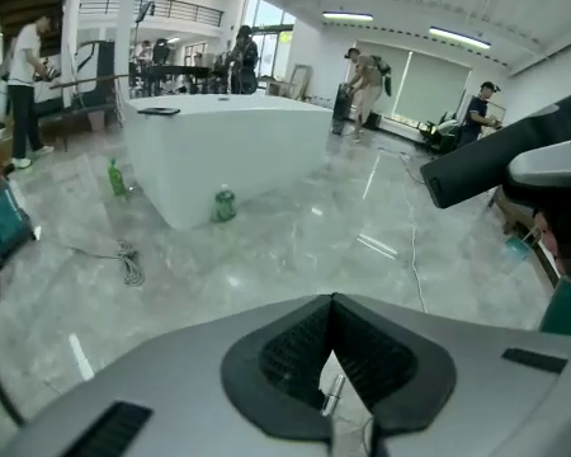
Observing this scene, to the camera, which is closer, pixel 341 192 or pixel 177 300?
pixel 177 300

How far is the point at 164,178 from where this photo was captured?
78.9 cm

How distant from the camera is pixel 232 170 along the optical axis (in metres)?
1.02

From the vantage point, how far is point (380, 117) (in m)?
4.21

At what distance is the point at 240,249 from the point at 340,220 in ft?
2.08

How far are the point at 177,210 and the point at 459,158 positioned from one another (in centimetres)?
104.6

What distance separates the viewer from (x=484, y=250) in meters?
1.01

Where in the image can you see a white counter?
[226, 154]

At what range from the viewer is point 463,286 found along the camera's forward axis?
0.80 metres

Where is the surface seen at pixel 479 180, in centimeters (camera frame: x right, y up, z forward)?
(15.8, 3.5, 10.5)

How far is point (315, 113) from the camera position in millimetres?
1273

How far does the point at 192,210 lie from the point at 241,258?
356 millimetres

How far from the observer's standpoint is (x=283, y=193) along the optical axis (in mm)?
1363

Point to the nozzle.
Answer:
(517,147)

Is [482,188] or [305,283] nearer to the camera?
[482,188]

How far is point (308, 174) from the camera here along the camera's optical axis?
164.4 cm

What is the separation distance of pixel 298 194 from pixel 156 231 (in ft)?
2.99

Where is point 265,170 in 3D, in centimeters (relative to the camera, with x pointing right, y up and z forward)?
(-13.5, 37.0, 122.1)

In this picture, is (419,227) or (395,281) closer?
(395,281)
